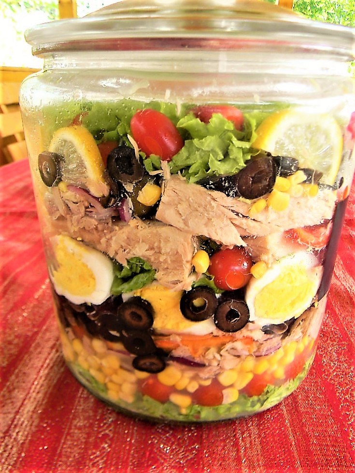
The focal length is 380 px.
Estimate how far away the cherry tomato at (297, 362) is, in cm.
25.7
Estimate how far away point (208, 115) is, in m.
0.177
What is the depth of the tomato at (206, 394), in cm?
23.1
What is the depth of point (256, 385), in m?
0.231
